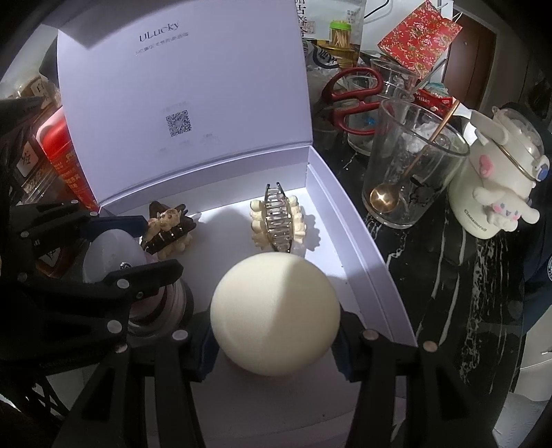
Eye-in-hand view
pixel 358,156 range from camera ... 264 mm
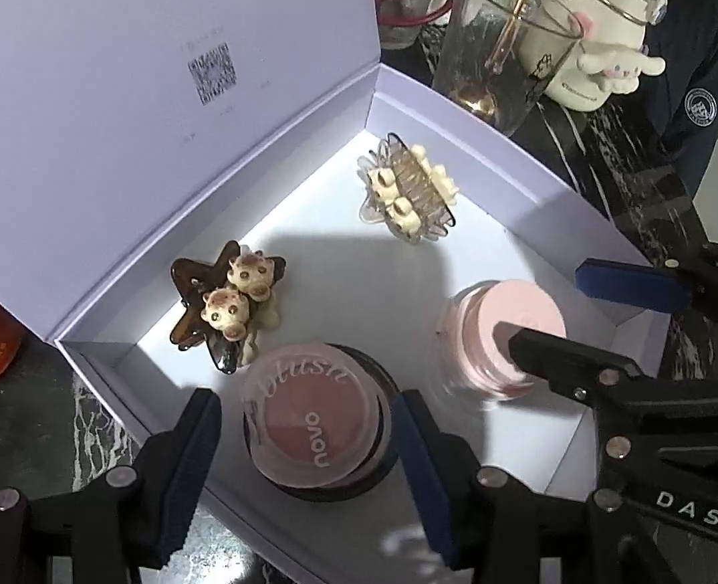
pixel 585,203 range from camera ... 202 mm
